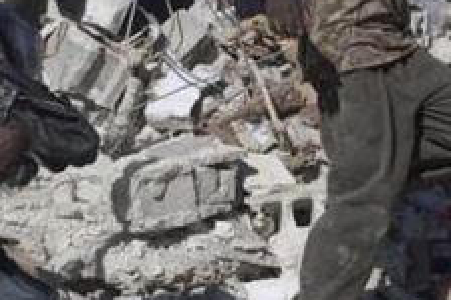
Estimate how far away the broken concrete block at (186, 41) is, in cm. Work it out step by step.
Endpoints: (190, 6), (190, 69)
Actual size ≈ 28.4 cm
Size in the image = 69 − 6 = 63 px
Focal length ≈ 1410 px
Depth = focal length × actual size / size in the image = 1410 × 28.4 / 63 = 635.6 cm
